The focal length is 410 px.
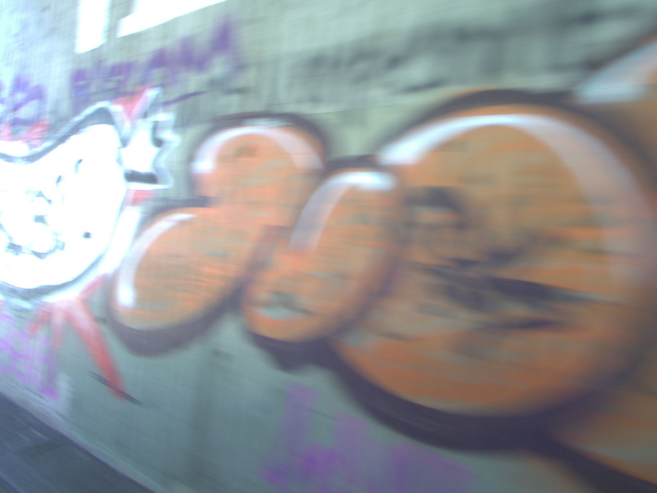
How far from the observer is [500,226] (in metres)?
1.34

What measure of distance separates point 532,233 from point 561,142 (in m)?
0.33

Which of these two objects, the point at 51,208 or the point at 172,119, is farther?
the point at 51,208

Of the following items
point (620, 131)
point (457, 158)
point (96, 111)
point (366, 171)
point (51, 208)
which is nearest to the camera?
point (620, 131)

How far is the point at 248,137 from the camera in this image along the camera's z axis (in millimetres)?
2042

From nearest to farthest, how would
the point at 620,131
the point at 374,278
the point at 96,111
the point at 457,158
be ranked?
the point at 620,131 < the point at 457,158 < the point at 374,278 < the point at 96,111

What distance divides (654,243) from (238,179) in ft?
5.42

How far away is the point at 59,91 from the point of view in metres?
3.00

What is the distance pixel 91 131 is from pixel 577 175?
2.85 meters

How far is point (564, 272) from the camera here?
126 centimetres

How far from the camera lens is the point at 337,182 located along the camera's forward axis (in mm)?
1638

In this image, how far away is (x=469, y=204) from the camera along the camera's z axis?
1541 mm

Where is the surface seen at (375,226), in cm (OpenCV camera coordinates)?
(20, -8, 171)

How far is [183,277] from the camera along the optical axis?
2.19m

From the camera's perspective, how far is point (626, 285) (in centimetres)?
117

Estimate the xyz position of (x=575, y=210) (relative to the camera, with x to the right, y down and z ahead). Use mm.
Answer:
(744, -104, 1254)

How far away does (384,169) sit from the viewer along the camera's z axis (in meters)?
1.52

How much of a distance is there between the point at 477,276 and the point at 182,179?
1.64 metres

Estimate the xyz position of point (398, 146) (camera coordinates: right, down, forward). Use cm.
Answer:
(26, -36, 154)

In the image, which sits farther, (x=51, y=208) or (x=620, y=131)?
(x=51, y=208)

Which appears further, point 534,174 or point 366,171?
point 366,171

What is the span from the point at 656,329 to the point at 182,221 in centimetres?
207

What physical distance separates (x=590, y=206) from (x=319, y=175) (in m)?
1.05
